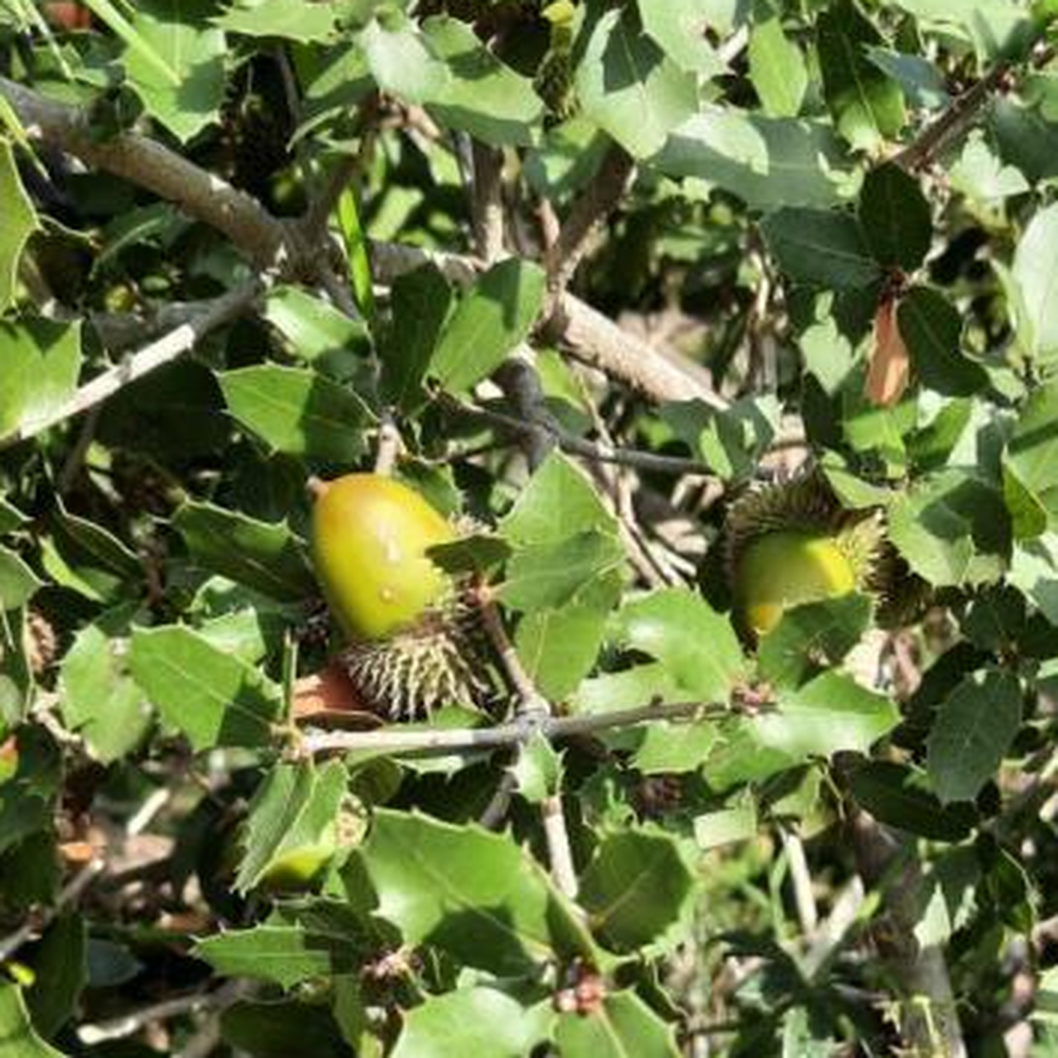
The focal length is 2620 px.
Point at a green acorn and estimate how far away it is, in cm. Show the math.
Location: (398, 599)
Edges: (342, 476), (449, 706)
Apparent size = sqrt((449 - 342)^2 + (706 - 476)^2) = 254 px
Physical size ≈ 3.2 cm
Distance from the camera = focal length * physical size / apparent size = 2620 * 3.2 / 254 = 33.0 cm
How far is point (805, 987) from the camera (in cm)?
46.2
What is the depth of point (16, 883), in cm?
39.9
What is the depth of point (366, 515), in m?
0.324
